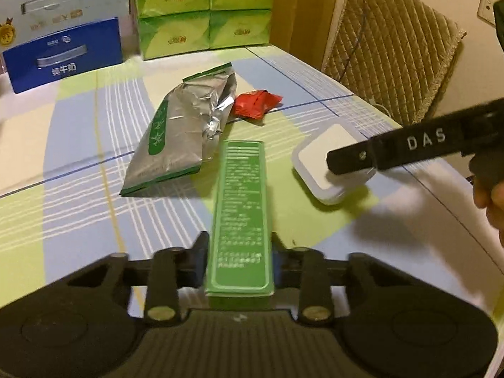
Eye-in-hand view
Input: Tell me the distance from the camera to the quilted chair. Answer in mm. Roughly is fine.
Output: 647
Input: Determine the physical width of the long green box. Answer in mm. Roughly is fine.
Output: 30
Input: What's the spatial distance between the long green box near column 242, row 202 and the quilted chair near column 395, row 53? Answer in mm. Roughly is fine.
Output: 788
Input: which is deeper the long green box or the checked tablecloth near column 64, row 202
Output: checked tablecloth
